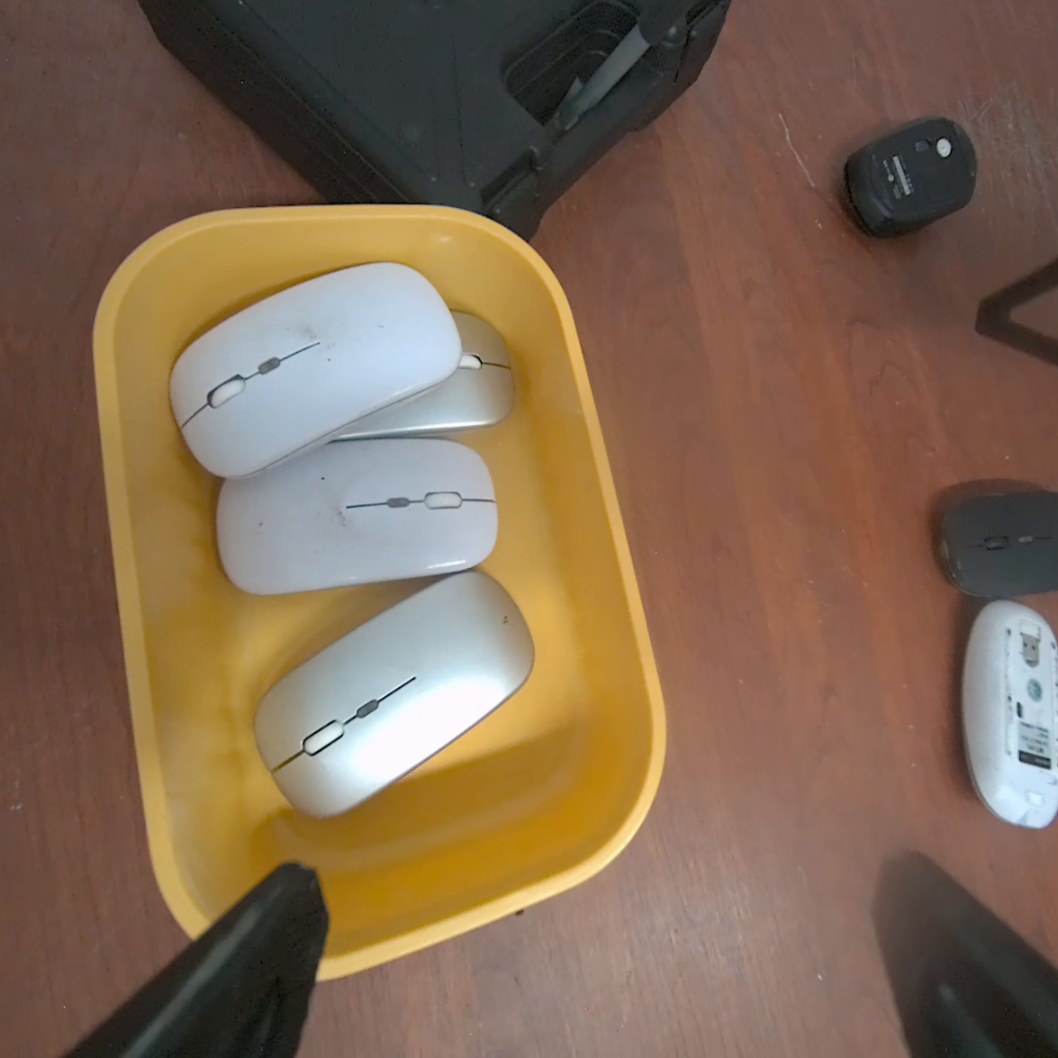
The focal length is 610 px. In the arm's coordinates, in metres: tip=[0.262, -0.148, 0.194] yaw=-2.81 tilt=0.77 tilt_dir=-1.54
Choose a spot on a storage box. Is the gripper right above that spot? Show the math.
Storage box: at (515, 816)
Going straight down, the gripper lands at: (492, 766)
Error right in the image ≈ 0.010 m
Error up in the image ≈ -0.019 m
Image right, in the arm's axes = (cos(yaw), sin(yaw)) = (cos(-2.81), sin(-2.81)) = (-0.946, -0.326)
Image up, in the arm's axes = (-sin(yaw), cos(yaw)) = (0.326, -0.946)
Move = error right × image right + error up × image up = 0.010 × (-0.946, -0.326) + (-0.019) × (0.326, -0.946) = (-0.016, 0.015) m
New position = tip + move = (0.262, -0.148) + (-0.016, 0.015) = (0.246, -0.133) m
Length of the move = √((-0.016)² + 0.015²) = 0.022 m
Lined up (within 0.02 m)? 0.022 ≥ 0.02, so no
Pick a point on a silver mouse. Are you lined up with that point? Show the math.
Silver mouse: at (425, 669)
Going straight down, the gripper lands at: (492, 766)
Error right in the image ≈ -0.031 m
Error up in the image ≈ 0.037 m
Image right, in the arm's axes = (cos(yaw), sin(yaw)) = (cos(-2.81), sin(-2.81)) = (-0.946, -0.326)
Image up, in the arm's axes = (-sin(yaw), cos(yaw)) = (0.326, -0.946)
Move = error right × image right + error up × image up = -0.031 × (-0.946, -0.326) + 0.037 × (0.326, -0.946) = (0.041, -0.025) m
New position = tip + move = (0.262, -0.148) + (0.041, -0.025) = (0.303, -0.173) m
Length of the move = √(0.041² + (-0.025)²) = 0.048 m
Lined up (within 0.02 m)? 0.048 ≥ 0.02, so no
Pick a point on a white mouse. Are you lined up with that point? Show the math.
White mouse: at (347, 343)
Going straight down, the gripper lands at: (492, 766)
Error right in the image ≈ -0.068 m
Error up in the image ≈ 0.150 m
Image right, in the arm's axes = (cos(yaw), sin(yaw)) = (cos(-2.81), sin(-2.81)) = (-0.946, -0.326)
Image up, in the arm's axes = (-sin(yaw), cos(yaw)) = (0.326, -0.946)
Move = error right × image right + error up × image up = -0.068 × (-0.946, -0.326) + 0.150 × (0.326, -0.946) = (0.113, -0.120) m
New position = tip + move = (0.262, -0.148) + (0.113, -0.120) = (0.375, -0.268) m
Length of the move = √(0.113² + (-0.120)²) = 0.165 m
Lined up (within 0.02 m)? 0.165 ≥ 0.02, so no
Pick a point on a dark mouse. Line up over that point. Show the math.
Dark mouse: at (1013, 542)
Going straight down, the gripper lands at: (492, 766)
Error right in the image ≈ 0.302 m
Error up in the image ≈ 0.111 m
Image right, in the arm's axes = (cos(yaw), sin(yaw)) = (cos(-2.81), sin(-2.81)) = (-0.946, -0.326)
Image up, in the arm's axes = (-sin(yaw), cos(yaw)) = (0.326, -0.946)
Move = error right × image right + error up × image up = 0.302 × (-0.946, -0.326) + 0.111 × (0.326, -0.946) = (-0.250, -0.203) m
New position = tip + move = (0.262, -0.148) + (-0.250, -0.203) = (0.012, -0.351) m
Length of the move = √((-0.250)² + (-0.203)²) = 0.322 m
Lined up to begin with (within 0.02 m)? 0.322 ≥ 0.02, so no
